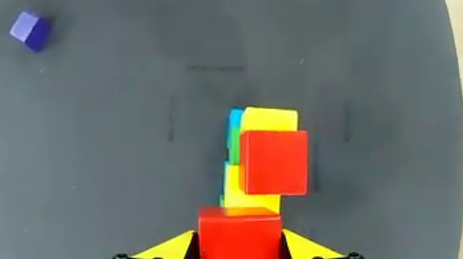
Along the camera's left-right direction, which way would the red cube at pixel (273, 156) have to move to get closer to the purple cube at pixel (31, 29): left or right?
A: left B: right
A

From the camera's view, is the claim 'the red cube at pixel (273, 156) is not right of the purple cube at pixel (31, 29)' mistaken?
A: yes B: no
A

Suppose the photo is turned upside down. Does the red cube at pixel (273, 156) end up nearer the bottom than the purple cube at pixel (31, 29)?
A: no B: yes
A

